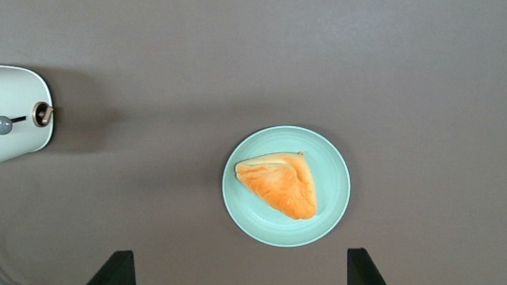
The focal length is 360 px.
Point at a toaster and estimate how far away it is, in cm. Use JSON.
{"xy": [0, 100], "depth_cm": 47.0}
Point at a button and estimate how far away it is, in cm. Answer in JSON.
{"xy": [2, 124], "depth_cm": 45.0}
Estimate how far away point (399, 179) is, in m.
0.57
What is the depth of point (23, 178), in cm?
60.8
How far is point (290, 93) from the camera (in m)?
0.56
